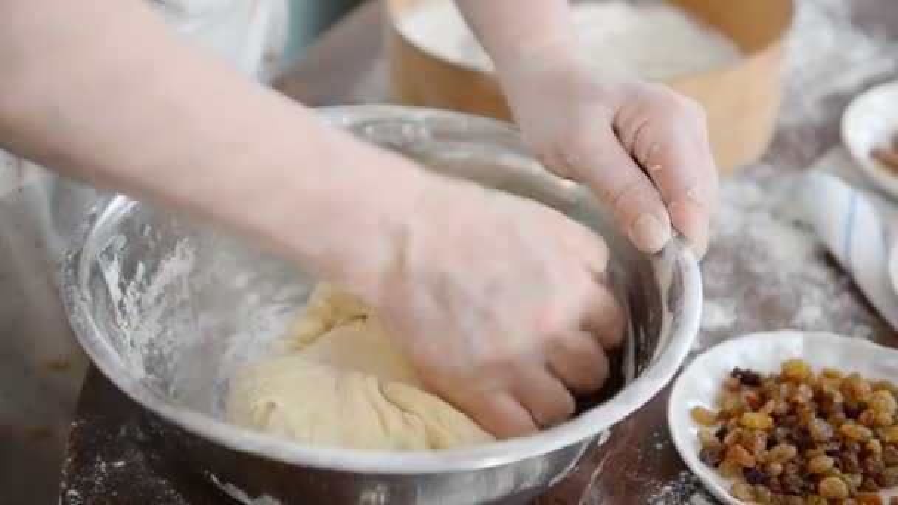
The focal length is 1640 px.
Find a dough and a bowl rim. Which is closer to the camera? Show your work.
Dough: at (346, 387), depth ~ 78.5 cm
Bowl rim: at (381, 459), depth ~ 65.7 cm
Compare the depths: 65.7 < 78.5
Closer: bowl rim
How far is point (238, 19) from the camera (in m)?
0.956
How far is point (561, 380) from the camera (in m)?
0.768
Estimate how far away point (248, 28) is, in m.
0.974
